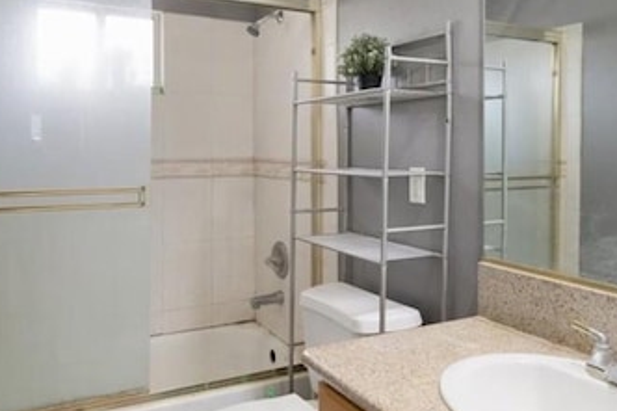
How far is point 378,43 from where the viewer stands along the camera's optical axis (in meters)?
1.74

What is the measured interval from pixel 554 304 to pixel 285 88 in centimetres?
170

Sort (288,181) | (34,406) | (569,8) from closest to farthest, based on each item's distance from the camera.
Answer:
1. (569,8)
2. (34,406)
3. (288,181)

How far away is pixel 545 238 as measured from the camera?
1347mm

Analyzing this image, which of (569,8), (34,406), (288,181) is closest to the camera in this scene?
(569,8)

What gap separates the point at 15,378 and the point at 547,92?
78.1 inches

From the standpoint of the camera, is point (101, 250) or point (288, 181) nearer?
point (101, 250)

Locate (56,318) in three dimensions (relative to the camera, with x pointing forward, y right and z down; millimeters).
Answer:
(2010, -948, 421)

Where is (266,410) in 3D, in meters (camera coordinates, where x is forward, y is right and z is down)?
(1.78, -0.14, 0.66)

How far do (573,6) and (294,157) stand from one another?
116 cm

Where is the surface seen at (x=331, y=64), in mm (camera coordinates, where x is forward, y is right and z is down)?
(2201, 98, -602)

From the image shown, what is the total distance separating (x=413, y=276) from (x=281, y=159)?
1116 mm

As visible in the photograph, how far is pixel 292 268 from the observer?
2.14 metres

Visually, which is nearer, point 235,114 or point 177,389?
point 177,389

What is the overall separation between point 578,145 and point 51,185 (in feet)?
5.71

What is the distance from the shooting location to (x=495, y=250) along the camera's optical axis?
58.3 inches

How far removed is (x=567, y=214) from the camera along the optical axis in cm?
130

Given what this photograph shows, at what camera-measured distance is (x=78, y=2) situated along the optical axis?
1908 millimetres

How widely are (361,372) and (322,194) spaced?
126 centimetres

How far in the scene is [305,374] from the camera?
2245mm

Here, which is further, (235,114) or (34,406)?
(235,114)

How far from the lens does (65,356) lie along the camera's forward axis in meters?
2.02

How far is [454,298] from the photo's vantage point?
1632 mm
